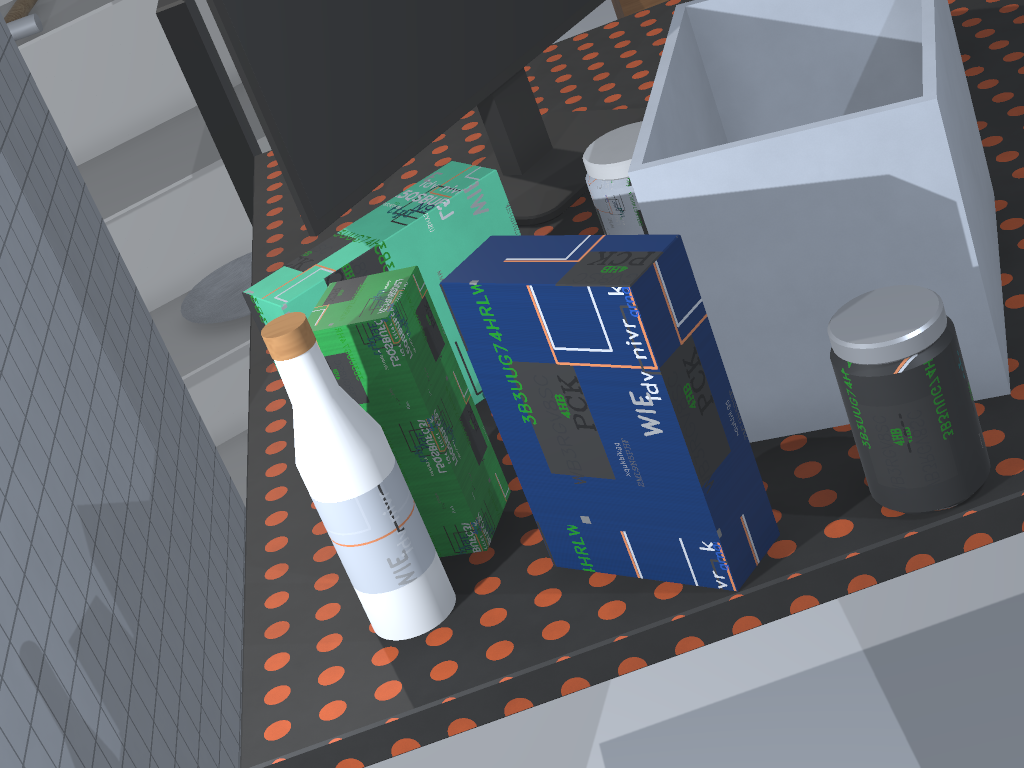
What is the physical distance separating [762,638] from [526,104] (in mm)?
821

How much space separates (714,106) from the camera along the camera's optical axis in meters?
1.476

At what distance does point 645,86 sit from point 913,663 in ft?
2.481

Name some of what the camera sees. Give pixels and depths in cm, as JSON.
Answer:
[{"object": "jar", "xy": [908, 399], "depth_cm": 111.3}, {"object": "bottle", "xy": [359, 491], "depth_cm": 118.2}]

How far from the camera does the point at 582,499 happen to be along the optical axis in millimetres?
1192

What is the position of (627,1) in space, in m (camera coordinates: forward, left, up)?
(3.920, -0.243, 0.805)

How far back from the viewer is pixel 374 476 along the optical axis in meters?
1.184

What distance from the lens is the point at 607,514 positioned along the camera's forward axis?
3.891ft

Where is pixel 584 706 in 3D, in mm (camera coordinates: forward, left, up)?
(2323, -90, -402)

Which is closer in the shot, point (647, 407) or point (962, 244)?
point (647, 407)

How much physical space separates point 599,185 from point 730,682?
0.941m

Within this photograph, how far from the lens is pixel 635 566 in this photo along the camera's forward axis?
1.201 metres

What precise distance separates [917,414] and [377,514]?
344 millimetres

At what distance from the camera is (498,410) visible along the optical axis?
118.7cm

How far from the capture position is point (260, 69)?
5.111 ft

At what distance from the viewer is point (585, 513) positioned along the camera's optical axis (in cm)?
119.8

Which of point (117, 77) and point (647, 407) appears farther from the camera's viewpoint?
point (117, 77)
